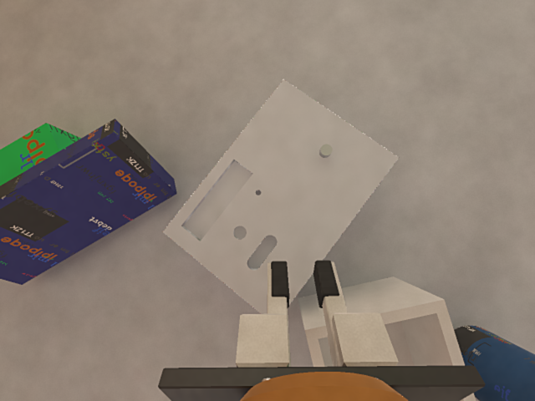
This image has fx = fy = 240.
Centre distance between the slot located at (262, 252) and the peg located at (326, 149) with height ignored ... 4 inches
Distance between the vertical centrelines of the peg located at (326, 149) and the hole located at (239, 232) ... 4 inches
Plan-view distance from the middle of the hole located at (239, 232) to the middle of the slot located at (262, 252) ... 1 inch
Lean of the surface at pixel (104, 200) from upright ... 35°
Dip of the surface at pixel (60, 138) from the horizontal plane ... 90°
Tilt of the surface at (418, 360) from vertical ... 0°
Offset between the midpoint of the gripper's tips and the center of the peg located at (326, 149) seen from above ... 3 inches
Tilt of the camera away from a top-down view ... 7°
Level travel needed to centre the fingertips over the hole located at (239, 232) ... 2 inches
